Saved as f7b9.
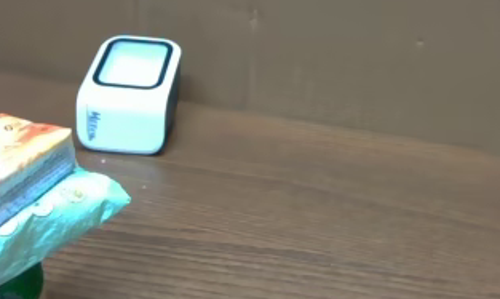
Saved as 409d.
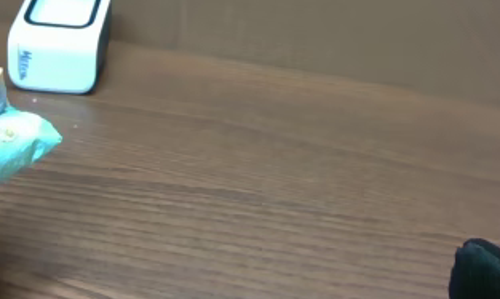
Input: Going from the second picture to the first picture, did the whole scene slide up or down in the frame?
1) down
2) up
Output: 1
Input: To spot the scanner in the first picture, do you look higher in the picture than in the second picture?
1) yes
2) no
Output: 2
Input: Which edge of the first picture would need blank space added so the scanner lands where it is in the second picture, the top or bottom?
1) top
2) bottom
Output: 2
